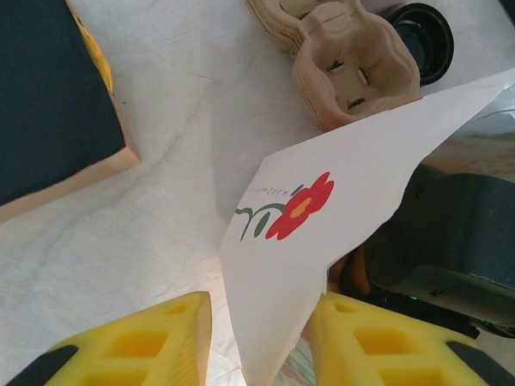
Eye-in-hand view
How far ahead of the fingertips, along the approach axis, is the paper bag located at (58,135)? 0.228 m ahead.
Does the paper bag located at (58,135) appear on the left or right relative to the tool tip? Left, I think.
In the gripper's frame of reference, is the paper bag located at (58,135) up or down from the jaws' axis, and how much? You'd move 0.025 m down.
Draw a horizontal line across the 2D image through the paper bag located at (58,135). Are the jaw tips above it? No.
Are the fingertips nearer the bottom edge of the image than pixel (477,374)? No.
